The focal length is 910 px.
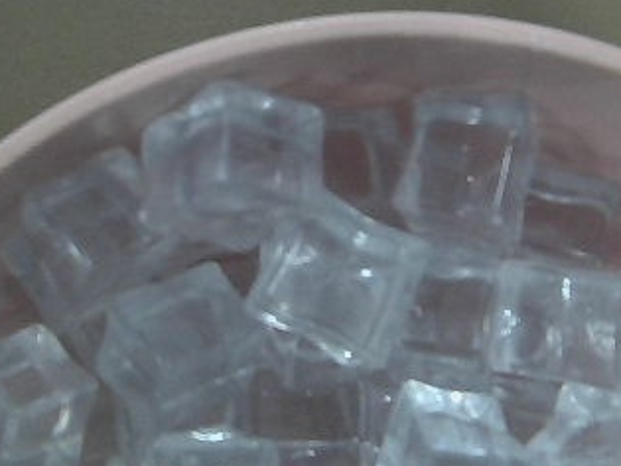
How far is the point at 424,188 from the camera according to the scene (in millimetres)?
169

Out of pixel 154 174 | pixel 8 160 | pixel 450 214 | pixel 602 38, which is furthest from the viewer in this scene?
pixel 602 38

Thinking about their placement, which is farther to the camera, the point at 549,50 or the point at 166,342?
the point at 166,342

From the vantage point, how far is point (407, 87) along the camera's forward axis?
0.514 ft

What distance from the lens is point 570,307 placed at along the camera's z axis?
173mm

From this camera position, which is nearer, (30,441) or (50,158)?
(50,158)

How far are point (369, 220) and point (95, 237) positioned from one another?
4.8 centimetres

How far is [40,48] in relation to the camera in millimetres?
221

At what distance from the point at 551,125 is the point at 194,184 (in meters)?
0.064

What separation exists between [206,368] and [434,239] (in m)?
0.048

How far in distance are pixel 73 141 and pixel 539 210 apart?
90mm

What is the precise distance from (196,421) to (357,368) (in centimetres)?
3.2

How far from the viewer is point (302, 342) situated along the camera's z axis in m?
0.168

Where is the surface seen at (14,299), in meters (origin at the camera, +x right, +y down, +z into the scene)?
(-0.056, 0.013, 0.169)

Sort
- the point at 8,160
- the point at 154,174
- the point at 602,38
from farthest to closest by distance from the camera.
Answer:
the point at 602,38 > the point at 154,174 > the point at 8,160

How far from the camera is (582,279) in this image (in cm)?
17.2

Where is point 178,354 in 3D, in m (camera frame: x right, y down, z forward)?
(-0.024, 0.022, 0.167)

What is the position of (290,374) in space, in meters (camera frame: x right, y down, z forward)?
(-0.004, 0.026, 0.172)

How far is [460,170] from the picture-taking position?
0.558 ft

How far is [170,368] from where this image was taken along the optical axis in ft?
0.549

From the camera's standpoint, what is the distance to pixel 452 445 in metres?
0.175

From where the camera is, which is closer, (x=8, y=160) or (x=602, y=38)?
(x=8, y=160)

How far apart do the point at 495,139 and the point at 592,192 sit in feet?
0.074
